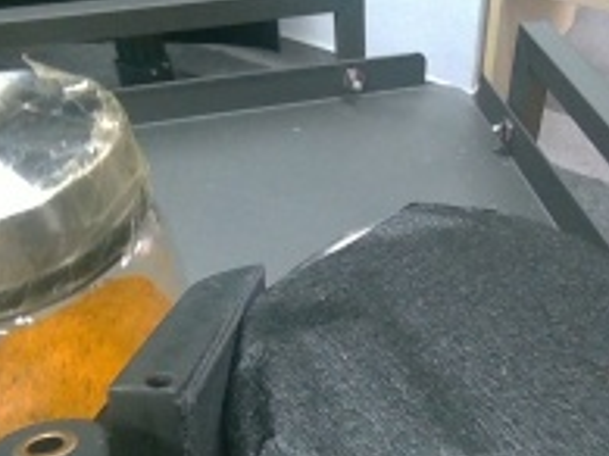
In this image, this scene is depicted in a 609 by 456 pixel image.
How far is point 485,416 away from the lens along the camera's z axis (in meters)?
0.07

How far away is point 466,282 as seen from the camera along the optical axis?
0.285 ft

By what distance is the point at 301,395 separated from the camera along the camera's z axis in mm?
76

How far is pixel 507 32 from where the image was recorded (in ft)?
5.82

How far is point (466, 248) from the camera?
9.2 centimetres

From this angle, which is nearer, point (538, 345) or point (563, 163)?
point (538, 345)

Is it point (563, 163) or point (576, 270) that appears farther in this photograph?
point (563, 163)

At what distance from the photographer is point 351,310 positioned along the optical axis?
8.5cm

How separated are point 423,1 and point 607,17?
0.77 m

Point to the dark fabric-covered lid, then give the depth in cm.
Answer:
(476, 432), 6.9 cm

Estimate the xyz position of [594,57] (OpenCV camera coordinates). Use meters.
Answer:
(0.886, -0.520, 2.006)

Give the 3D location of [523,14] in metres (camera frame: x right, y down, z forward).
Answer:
(0.590, -0.575, 1.800)

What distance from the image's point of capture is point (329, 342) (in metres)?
0.08

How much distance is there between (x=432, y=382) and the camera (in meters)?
0.07

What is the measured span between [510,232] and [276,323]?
3.6 cm

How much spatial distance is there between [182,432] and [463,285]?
39 mm
